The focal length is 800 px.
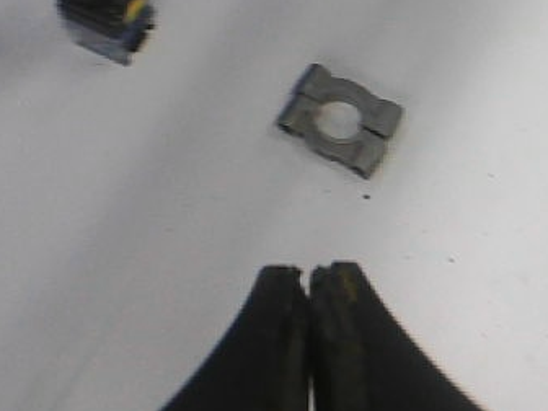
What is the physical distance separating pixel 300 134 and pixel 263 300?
274 millimetres

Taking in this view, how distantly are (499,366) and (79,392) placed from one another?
0.589ft

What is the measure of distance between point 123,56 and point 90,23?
2.6cm

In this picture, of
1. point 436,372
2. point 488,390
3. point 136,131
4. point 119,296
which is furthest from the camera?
point 136,131

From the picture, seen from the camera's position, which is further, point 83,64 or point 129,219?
point 83,64

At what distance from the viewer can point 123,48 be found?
39.8cm

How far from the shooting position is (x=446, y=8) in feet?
1.365

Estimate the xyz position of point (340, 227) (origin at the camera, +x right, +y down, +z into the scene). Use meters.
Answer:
(0.031, 0.010, 0.374)

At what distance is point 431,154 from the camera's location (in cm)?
38.5

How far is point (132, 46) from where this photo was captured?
0.408 meters

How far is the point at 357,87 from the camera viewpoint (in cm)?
39.0

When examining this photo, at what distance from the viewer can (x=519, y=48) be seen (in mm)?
405

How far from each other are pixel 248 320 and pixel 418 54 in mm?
324

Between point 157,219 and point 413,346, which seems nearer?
point 413,346

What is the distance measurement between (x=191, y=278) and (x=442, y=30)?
18.2cm

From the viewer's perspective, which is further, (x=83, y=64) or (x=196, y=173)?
(x=83, y=64)

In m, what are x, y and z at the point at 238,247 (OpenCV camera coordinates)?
(-0.016, 0.019, 0.373)

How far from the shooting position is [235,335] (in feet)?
0.333

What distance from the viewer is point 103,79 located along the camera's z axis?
1.340 ft

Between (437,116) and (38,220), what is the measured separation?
19.8 cm

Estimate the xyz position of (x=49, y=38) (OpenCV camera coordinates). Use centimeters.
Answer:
(-11.7, -8.8, 41.9)

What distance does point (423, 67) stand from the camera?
0.403m

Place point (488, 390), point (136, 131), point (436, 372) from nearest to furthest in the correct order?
point (436, 372) < point (488, 390) < point (136, 131)
